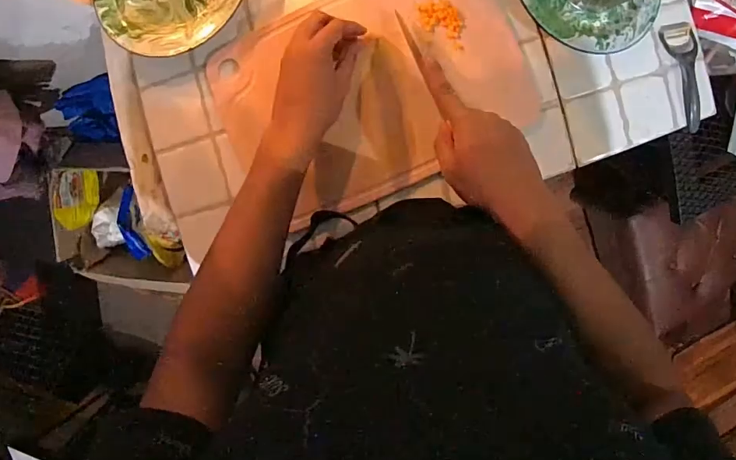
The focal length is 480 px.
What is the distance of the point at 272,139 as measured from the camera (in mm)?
454

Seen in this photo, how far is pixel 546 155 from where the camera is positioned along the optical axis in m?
0.548

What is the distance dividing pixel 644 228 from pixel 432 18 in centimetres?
87.5

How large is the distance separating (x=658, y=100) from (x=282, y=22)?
49.3cm

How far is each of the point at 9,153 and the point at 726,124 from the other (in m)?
1.183

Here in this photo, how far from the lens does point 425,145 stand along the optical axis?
537 millimetres

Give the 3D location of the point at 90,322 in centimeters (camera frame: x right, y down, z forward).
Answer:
(-98.3, 38.0, 149.7)

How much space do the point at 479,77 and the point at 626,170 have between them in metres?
0.753

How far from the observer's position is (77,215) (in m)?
0.869

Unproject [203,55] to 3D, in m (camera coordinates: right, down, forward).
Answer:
(-0.196, -0.201, 0.516)

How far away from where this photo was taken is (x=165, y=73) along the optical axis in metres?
0.523

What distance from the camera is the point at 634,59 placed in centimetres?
51.6

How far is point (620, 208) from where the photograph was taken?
1123 millimetres

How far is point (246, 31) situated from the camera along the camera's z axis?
1.675 ft

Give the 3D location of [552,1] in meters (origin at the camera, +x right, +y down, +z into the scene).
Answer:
(0.230, -0.268, 0.503)

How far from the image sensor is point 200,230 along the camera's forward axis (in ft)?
1.844
